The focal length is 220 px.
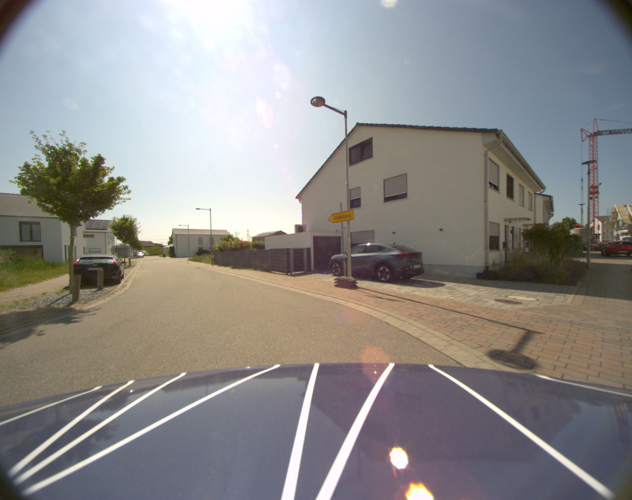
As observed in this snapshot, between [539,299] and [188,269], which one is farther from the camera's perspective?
[188,269]

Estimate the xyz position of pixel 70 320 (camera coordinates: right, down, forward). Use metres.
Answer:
(-6.63, 1.82, 5.97)

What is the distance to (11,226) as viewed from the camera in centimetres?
2556

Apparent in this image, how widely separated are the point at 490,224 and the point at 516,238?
547 centimetres

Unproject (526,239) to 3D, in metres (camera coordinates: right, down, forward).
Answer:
(12.25, -0.77, 13.02)

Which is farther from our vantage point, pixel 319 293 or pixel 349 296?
pixel 319 293

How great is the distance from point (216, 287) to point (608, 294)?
13.9m

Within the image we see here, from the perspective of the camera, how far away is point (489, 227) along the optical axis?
968 cm

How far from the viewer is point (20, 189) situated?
723 centimetres

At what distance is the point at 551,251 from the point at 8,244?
5010 cm

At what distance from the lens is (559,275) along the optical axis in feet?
25.6

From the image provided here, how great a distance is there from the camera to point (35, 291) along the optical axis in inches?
387

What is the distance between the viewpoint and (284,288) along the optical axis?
8.97m

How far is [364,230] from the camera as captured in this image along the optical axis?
13925 millimetres

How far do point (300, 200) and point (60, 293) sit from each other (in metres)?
14.9

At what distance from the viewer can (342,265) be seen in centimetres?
1052

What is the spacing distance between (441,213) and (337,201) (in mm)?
7142

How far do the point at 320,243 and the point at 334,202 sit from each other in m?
3.60

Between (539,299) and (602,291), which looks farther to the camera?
(602,291)

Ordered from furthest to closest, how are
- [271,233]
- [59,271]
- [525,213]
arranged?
1. [271,233]
2. [59,271]
3. [525,213]

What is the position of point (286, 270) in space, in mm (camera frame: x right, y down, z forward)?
(-1745, 1012, 12399)

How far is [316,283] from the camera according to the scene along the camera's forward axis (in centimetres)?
990

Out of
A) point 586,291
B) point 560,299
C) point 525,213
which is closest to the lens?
point 560,299
